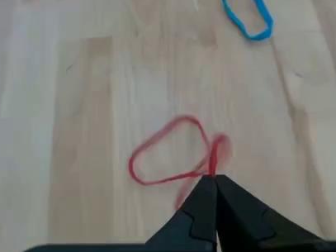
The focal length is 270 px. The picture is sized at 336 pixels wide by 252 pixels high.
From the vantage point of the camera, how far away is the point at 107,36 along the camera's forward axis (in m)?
0.248

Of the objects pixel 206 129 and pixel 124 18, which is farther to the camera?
pixel 124 18

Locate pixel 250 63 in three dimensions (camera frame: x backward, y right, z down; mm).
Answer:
(-222, 70, -52)

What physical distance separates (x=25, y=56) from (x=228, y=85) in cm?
18.1

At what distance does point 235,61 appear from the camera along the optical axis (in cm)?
22.5

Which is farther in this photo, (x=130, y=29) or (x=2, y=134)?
(x=130, y=29)

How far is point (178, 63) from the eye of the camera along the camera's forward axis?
0.753 feet

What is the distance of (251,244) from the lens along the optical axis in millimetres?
58

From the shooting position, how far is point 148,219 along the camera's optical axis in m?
0.184

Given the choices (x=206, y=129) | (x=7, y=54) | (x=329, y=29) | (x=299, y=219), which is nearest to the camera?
(x=299, y=219)

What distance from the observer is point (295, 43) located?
226mm

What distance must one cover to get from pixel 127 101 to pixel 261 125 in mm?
108

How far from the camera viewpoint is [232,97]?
0.213m

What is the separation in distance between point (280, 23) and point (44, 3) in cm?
22.4

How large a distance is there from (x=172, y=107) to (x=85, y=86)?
77 mm

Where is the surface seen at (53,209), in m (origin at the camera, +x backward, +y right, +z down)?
(-0.194, -0.081, 0.060)

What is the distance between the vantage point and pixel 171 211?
185mm
